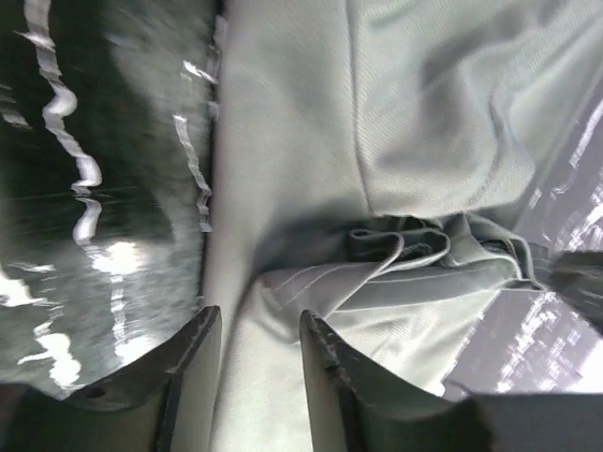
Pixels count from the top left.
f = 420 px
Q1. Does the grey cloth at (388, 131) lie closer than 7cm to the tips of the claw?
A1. No

